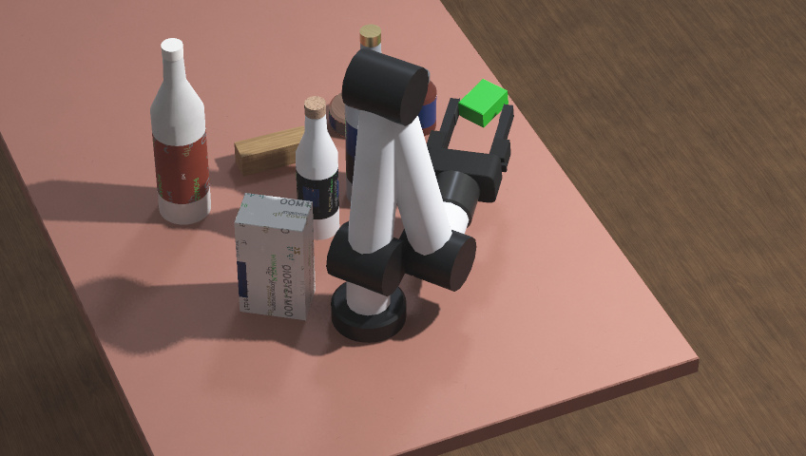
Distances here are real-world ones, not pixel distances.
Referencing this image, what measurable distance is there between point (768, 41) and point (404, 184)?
6.399ft

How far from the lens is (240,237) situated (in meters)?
3.279

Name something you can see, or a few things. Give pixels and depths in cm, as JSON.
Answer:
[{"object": "bottle", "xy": [180, 142], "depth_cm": 340.3}, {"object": "box", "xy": [275, 256], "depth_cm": 329.0}]

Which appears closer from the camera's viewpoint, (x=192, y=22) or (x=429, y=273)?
(x=429, y=273)

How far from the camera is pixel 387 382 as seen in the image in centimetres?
327.7

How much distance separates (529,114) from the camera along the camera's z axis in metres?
4.807

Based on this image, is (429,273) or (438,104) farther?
(438,104)

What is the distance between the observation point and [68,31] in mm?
3840

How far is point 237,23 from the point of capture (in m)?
3.856

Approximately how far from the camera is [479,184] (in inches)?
133.27

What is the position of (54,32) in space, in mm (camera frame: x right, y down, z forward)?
(-551, -309, 3838)

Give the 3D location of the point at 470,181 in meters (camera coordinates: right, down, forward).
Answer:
(0.093, -0.064, 3.368)

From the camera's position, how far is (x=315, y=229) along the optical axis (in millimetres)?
3471

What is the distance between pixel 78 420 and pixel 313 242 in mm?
1015

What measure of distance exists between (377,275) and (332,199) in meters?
0.233

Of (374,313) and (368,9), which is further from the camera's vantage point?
(368,9)

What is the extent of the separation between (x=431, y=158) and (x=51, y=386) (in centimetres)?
114.7

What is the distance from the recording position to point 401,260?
3.285 meters
